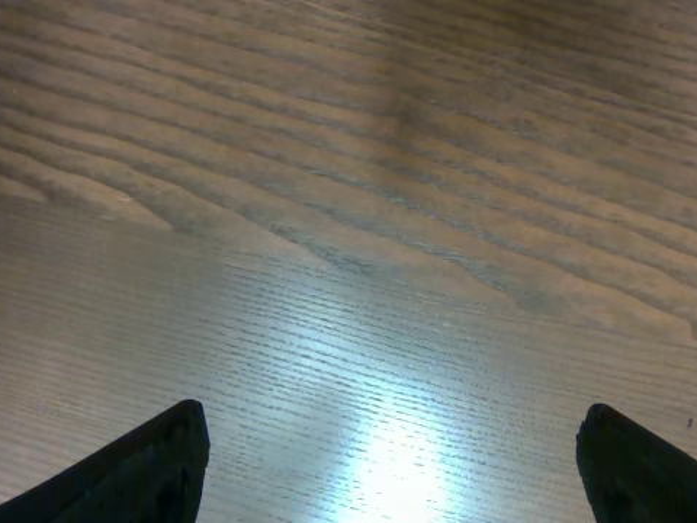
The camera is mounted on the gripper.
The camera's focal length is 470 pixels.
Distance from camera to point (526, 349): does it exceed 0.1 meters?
yes
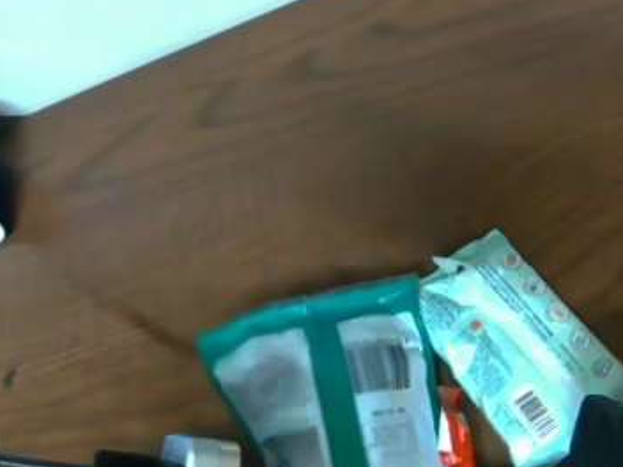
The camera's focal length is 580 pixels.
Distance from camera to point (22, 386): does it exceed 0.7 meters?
no
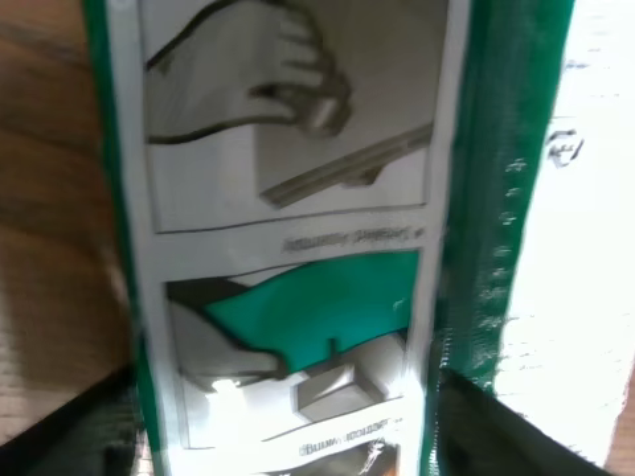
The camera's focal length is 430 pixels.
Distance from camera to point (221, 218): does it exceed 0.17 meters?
no
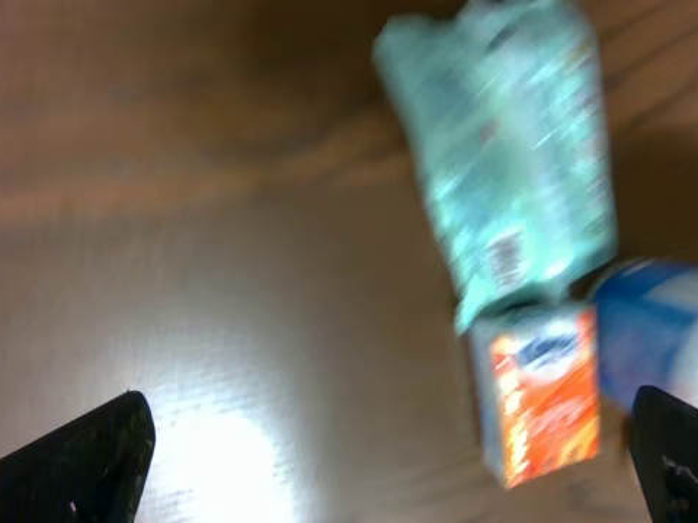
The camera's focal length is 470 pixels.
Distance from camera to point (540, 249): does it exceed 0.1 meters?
yes
